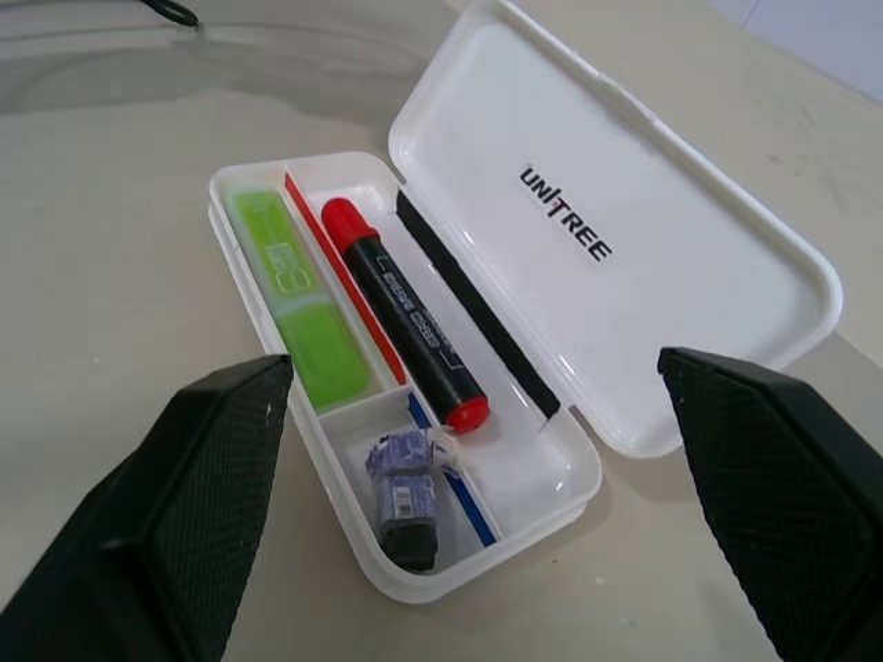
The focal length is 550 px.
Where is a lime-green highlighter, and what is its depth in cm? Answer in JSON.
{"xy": [300, 295], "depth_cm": 21.7}
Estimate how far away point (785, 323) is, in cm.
17.9
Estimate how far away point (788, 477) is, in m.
0.067
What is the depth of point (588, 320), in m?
0.225
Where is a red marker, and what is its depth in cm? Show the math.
Position in the image: (403, 313)
Opposite edges: (383, 327), (421, 302)
Size in the image = sqrt((421 - 383)^2 + (327 - 302)^2) = 45 px
Physical size ≈ 1.8 cm
Distance from the camera = focal length * physical size / size in the image = 550 * 1.8 / 45 = 22.0 cm
